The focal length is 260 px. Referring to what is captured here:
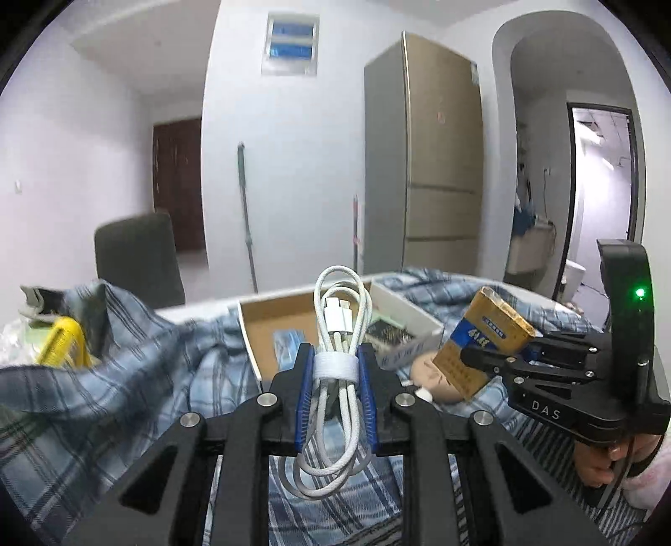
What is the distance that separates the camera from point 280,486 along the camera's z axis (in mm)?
156

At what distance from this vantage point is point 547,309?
43.9 cm

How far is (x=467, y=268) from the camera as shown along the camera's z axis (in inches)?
53.66

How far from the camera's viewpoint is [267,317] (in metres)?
0.400

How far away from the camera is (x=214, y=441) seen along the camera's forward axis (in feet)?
0.201

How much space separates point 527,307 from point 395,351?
12.05 inches

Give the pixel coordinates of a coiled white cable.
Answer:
[337,336]

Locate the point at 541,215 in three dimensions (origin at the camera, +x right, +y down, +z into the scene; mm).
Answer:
(2082, -687, 1921)

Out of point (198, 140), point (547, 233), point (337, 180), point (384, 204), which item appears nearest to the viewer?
point (384, 204)

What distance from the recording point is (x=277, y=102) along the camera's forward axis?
1160mm

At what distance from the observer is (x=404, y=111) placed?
0.957 metres

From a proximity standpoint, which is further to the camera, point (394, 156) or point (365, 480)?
point (394, 156)

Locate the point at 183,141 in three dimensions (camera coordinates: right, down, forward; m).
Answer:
(-2.307, -2.150, 2.973)

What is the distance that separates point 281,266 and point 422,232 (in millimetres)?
821

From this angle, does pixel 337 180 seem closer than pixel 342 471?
No

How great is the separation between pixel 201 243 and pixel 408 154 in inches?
139.78

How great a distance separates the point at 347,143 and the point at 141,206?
3.083 meters

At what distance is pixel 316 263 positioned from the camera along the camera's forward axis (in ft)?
5.178
